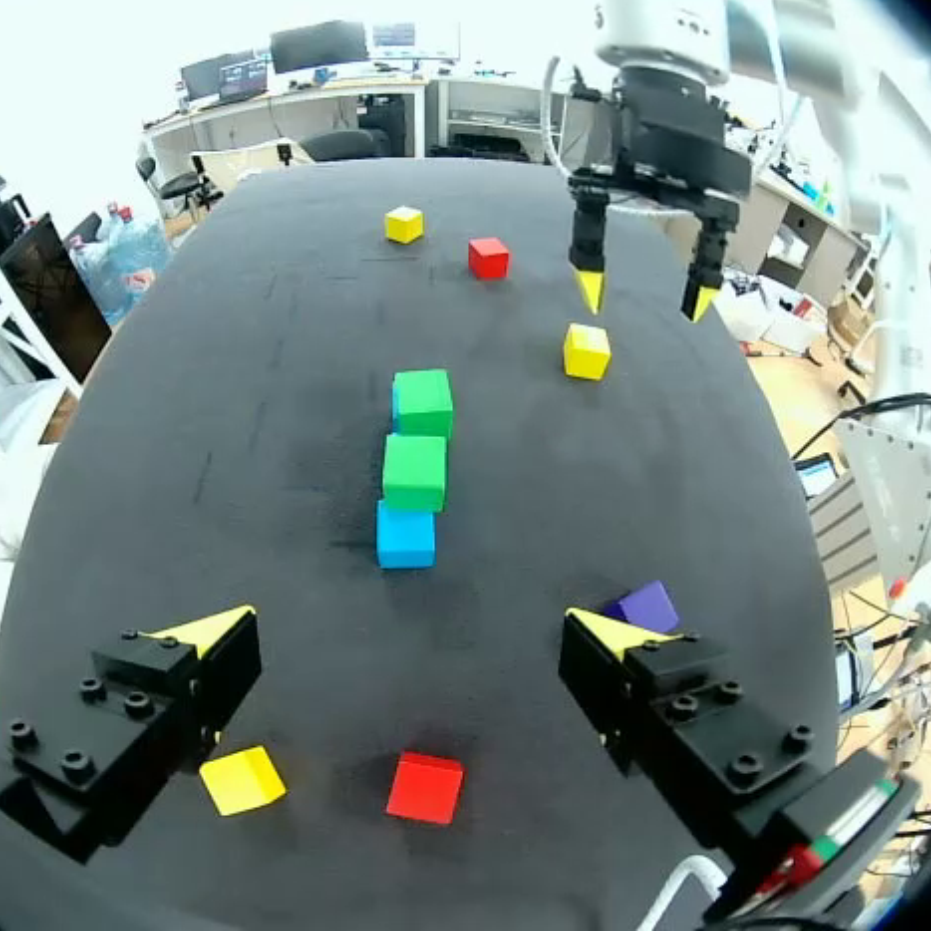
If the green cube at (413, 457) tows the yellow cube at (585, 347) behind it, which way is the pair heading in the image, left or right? left
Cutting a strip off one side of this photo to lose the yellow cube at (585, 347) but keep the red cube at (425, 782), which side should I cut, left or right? right
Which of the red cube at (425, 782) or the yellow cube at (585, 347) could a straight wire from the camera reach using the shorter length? the red cube
